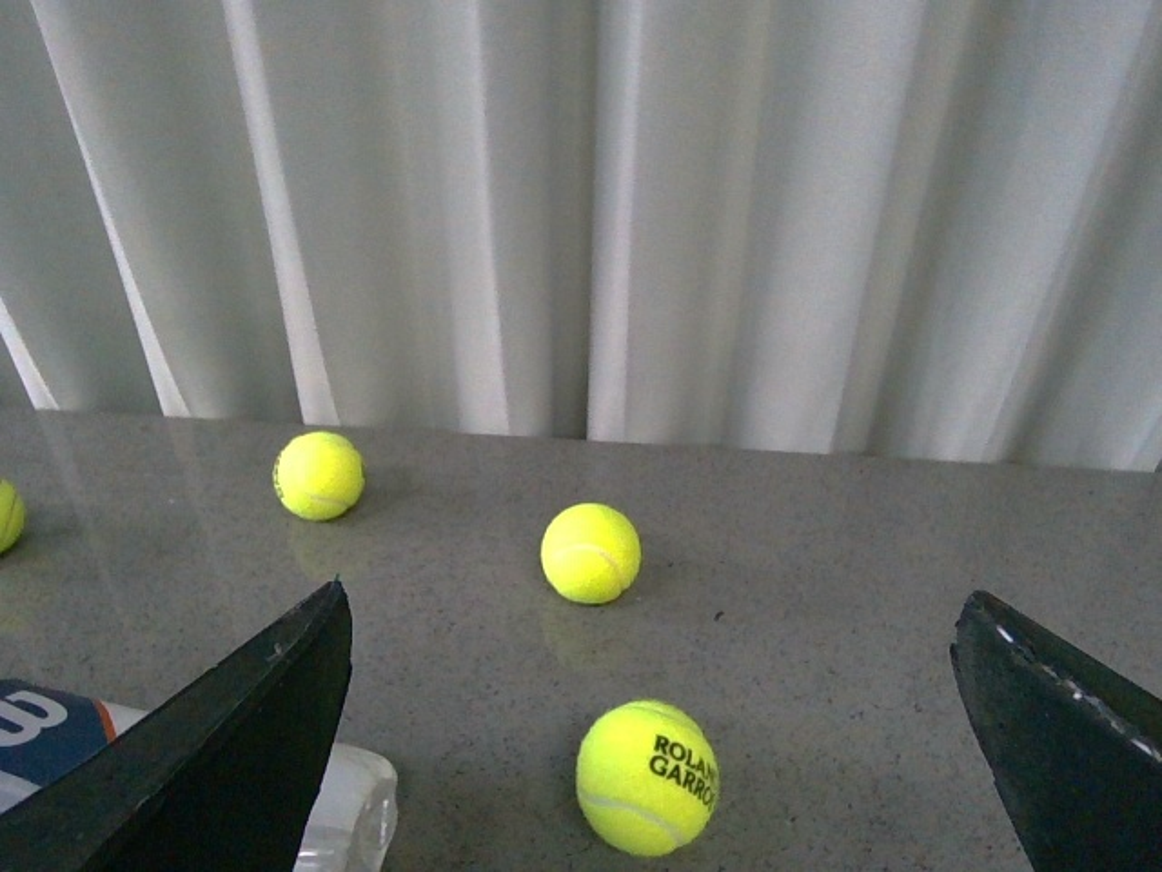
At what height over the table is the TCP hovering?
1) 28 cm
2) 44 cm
1
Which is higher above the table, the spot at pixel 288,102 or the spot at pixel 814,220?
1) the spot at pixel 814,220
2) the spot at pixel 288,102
2
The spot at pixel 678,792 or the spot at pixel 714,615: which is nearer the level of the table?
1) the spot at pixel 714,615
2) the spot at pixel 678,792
1
